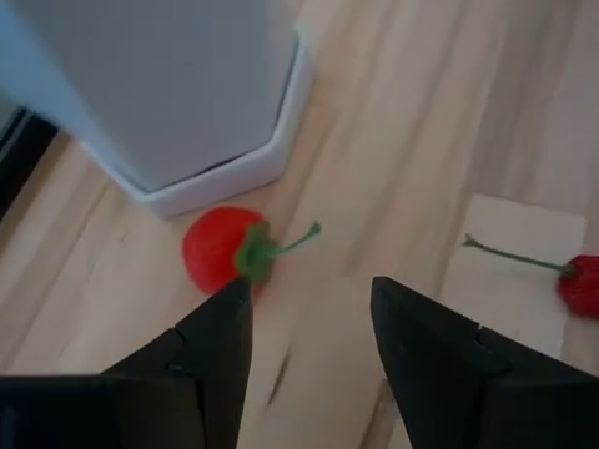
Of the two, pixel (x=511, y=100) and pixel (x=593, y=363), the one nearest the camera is pixel (x=593, y=363).
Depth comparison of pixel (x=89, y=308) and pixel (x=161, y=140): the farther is pixel (x=89, y=308).
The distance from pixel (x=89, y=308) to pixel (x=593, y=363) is 0.213 metres.
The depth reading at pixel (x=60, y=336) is 0.195 metres.
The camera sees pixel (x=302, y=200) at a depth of 0.192 metres.
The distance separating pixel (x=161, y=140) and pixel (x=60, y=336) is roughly 0.118 metres.
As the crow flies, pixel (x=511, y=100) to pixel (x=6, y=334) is 0.275 metres.
